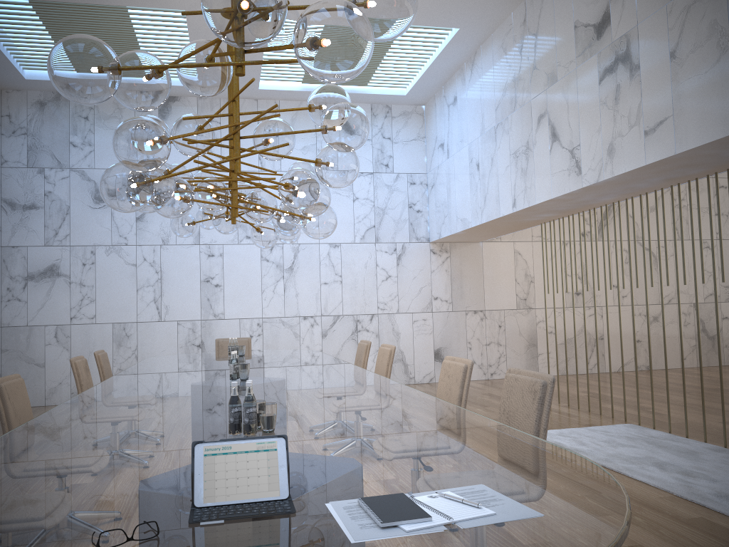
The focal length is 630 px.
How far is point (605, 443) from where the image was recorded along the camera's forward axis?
5.86m

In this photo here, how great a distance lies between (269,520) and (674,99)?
4.96 metres

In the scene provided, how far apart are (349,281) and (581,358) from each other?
4.64 m

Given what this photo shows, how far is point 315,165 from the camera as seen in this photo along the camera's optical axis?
3.92 m

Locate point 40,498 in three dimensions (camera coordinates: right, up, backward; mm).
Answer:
(-898, -622, -1749)

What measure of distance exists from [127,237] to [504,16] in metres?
6.61

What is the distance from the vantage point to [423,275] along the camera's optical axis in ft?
37.0

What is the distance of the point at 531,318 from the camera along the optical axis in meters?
11.7

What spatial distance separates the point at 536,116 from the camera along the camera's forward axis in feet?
24.2

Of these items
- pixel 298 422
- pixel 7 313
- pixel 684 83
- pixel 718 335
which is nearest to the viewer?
pixel 298 422

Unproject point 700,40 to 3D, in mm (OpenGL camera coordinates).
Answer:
(2570, 1776, -4823)

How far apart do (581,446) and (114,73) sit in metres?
4.99

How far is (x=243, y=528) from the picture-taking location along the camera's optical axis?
1.45 metres

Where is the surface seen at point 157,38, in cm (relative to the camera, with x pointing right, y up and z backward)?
(-282, 320, -859)

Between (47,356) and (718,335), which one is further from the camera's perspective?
(47,356)

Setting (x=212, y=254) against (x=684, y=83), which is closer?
(x=684, y=83)

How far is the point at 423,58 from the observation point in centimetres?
956

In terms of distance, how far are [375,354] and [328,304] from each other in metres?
1.20

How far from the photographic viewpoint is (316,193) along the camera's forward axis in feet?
13.7

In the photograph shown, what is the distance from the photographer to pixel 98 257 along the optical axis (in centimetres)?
1013

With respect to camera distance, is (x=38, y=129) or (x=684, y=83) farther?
(x=38, y=129)

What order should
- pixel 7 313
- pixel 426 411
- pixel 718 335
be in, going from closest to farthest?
pixel 426 411
pixel 718 335
pixel 7 313

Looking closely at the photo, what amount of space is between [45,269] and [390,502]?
387 inches
